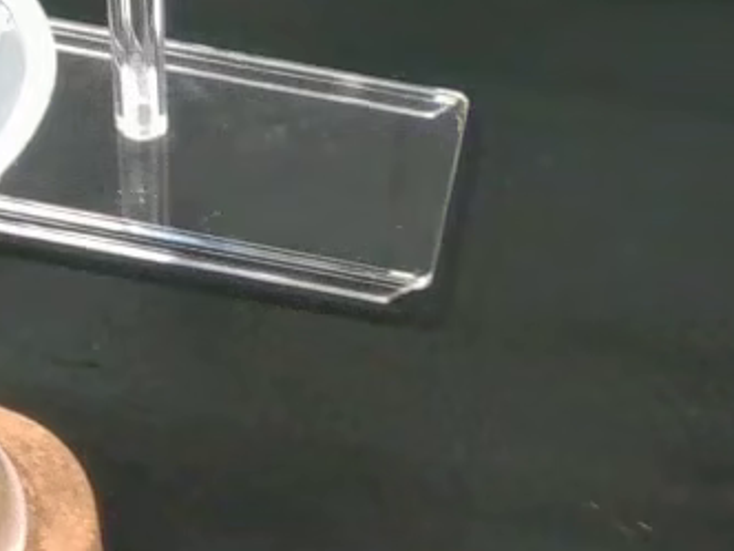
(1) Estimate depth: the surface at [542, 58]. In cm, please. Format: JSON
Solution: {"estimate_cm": 48.9}
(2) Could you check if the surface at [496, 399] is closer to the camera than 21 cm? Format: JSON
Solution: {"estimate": false}
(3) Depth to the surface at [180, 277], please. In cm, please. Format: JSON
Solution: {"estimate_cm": 39.3}
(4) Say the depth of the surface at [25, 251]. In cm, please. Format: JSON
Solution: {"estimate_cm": 39.5}
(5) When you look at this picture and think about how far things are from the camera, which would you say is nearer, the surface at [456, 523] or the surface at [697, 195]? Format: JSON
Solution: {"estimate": "surface at [456, 523]"}
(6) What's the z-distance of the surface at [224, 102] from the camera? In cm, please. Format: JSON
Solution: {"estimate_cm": 45.1}
